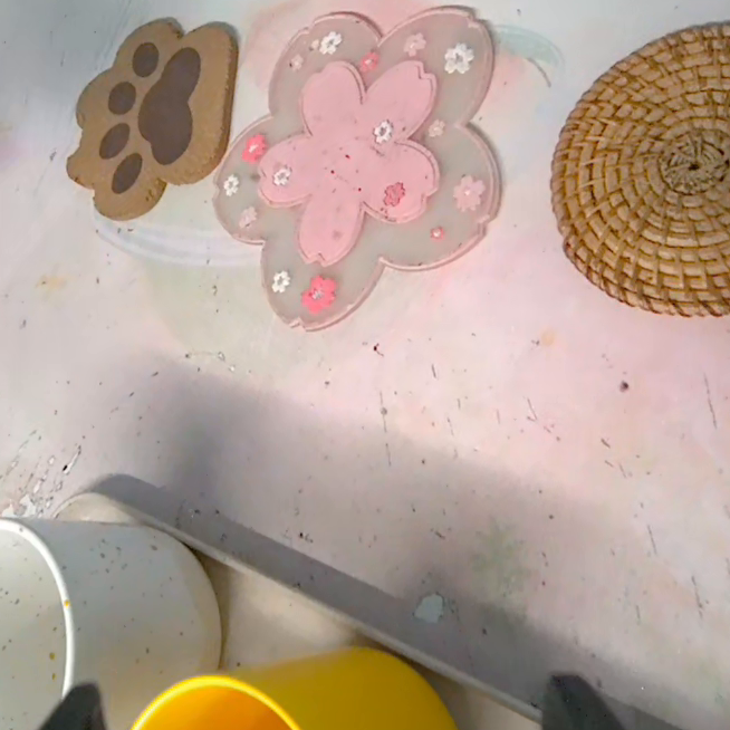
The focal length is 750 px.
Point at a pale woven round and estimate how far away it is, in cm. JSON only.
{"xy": [716, 179], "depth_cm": 27.5}
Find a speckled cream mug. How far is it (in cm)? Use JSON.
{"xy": [121, 615], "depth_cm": 26.6}
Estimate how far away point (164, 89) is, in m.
0.445
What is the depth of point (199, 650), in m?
0.299
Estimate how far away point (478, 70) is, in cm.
34.1
